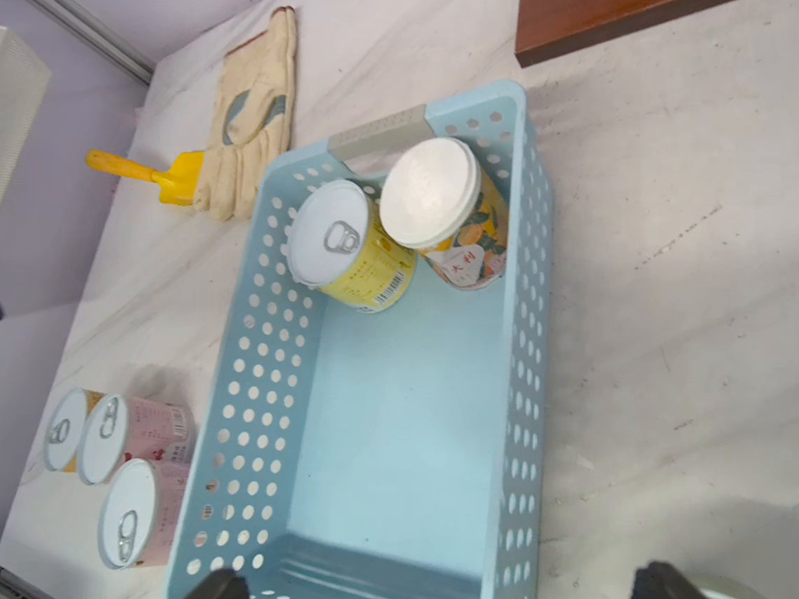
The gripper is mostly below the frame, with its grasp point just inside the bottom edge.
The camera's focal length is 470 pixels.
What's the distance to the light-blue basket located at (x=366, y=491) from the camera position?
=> 0.327 metres from the camera.
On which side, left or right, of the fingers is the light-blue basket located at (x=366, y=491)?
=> Hmm, left.
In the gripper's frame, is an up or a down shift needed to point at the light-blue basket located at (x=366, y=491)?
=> Move the gripper down.
